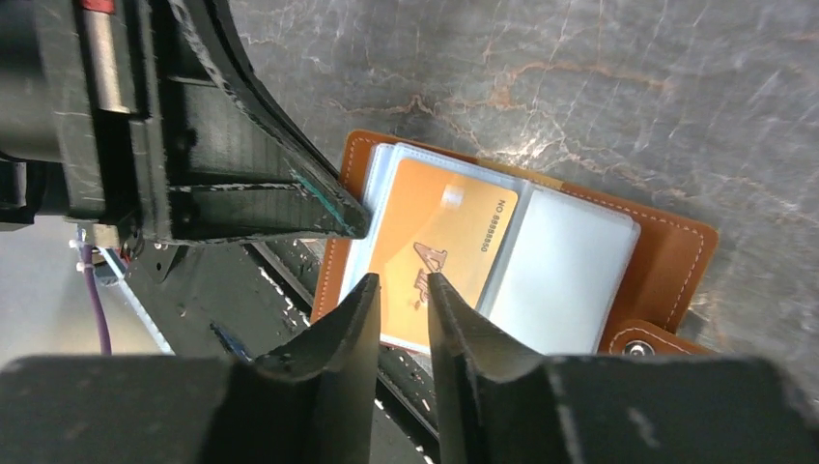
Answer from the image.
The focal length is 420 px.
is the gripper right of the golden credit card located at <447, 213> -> Nope.
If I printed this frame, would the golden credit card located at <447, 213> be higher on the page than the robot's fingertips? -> Yep.
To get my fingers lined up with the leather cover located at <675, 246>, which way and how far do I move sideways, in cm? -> 10.4 cm right.
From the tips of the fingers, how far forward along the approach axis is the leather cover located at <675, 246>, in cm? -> 1.5 cm.
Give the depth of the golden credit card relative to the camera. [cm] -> 18.3 cm.
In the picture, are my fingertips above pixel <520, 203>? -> Nope.
